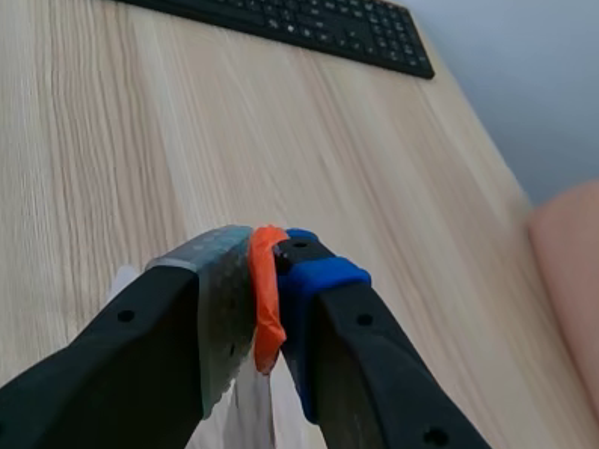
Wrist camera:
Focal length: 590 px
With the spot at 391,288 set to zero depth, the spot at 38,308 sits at -12.9 centimetres.
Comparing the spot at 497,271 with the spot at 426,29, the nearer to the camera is the spot at 497,271.
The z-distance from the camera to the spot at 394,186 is 52.7 centimetres.
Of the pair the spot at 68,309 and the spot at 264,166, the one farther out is the spot at 264,166.
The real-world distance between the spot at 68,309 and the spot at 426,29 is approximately 61.8 centimetres.
